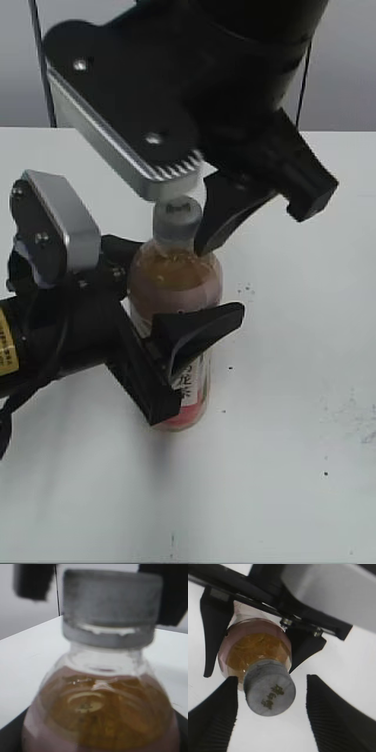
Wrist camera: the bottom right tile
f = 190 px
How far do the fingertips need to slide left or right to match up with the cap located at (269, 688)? The left-right offset of the cap located at (269, 688) with respect to the end effector is 0.2 cm left.
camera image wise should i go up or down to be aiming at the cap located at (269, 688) To aim directly at the cap located at (269, 688), the end effector must shift, in its own camera frame, up.
